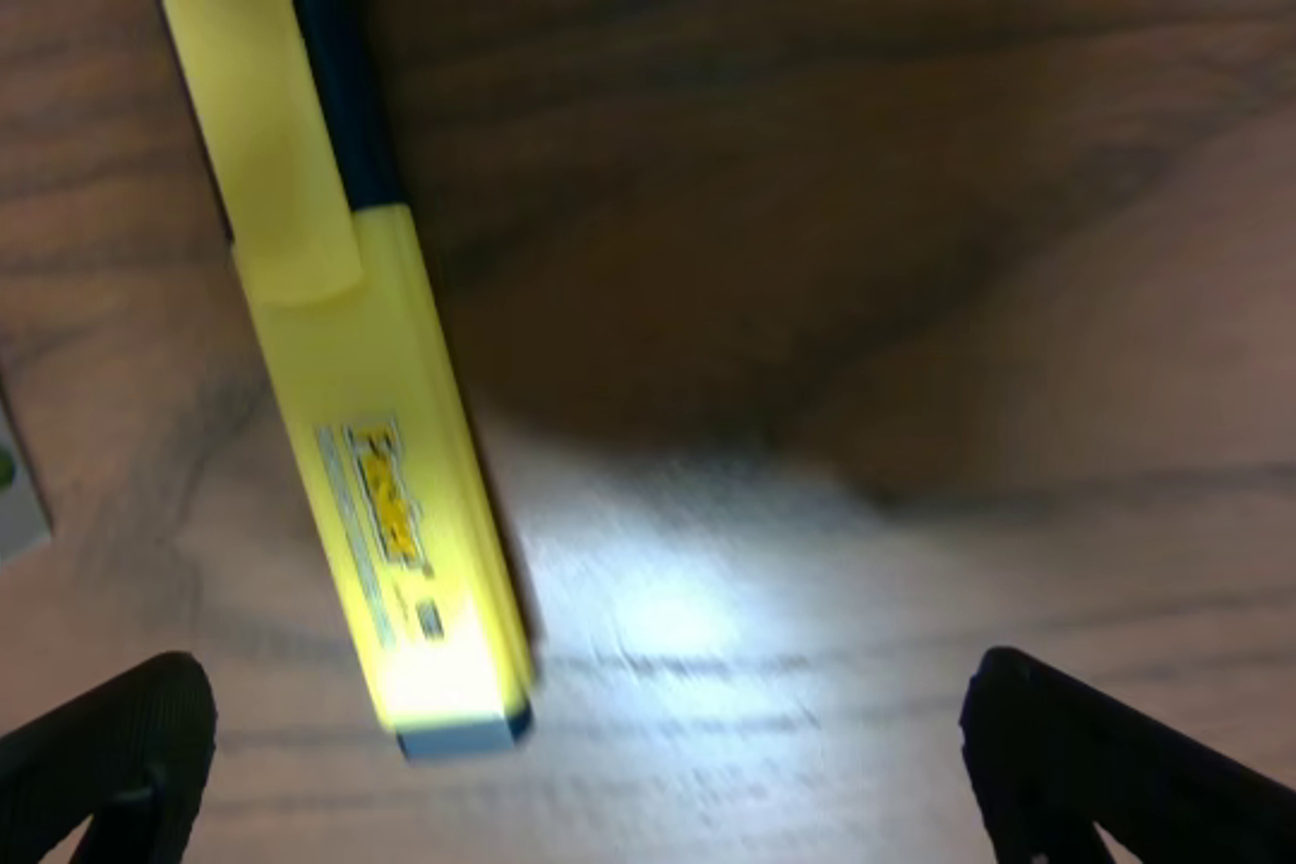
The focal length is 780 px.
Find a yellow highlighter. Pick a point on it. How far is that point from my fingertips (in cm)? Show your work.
Where the fingertips would meet: pixel (579, 714), depth ≈ 9.5 cm
Yellow highlighter: pixel (270, 51), depth ≈ 9.7 cm
Ahead = object depth − fingertip depth = 9.7 − 9.5 = 0.2 cm
Right of the fingertips ≈ -3.9 cm
Down from the fingertips ≈ -8.2 cm
Straight-line distance = √(ahead² + right² + down²) = √(0.2² + (-3.9)² + (-8.2)²) = 9.1 cm
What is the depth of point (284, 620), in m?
0.132
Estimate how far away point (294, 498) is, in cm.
12.6
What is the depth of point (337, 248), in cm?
10.3
